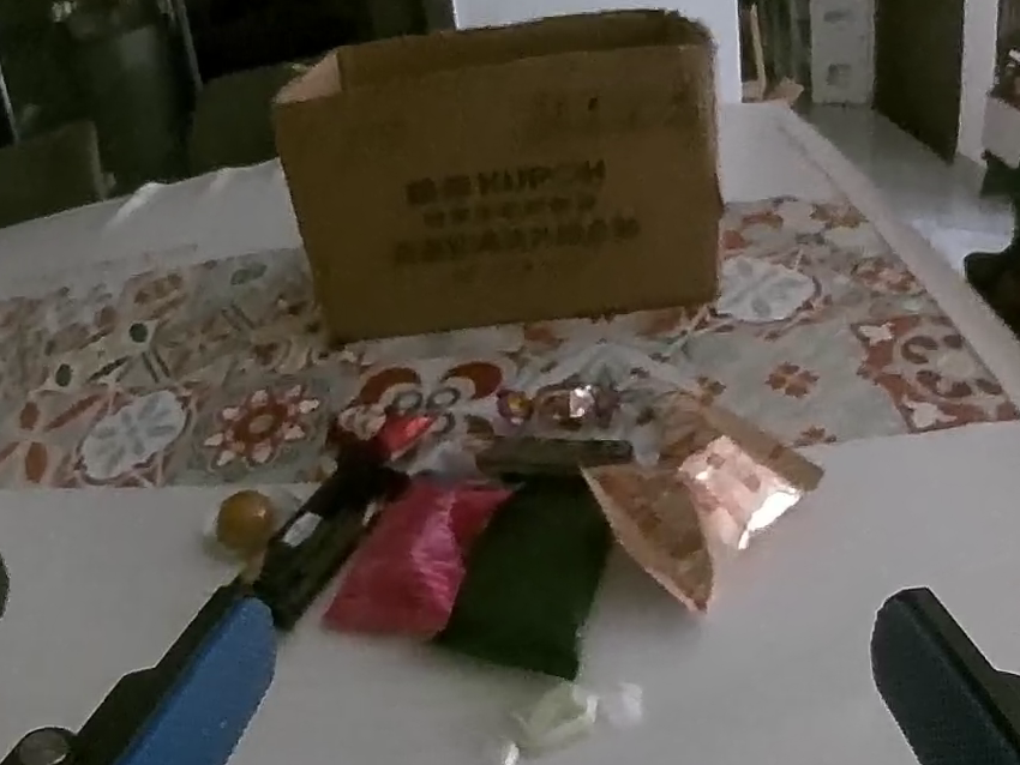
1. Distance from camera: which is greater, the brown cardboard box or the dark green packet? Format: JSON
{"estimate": "brown cardboard box"}
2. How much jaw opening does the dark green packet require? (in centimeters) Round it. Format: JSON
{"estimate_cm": 5}
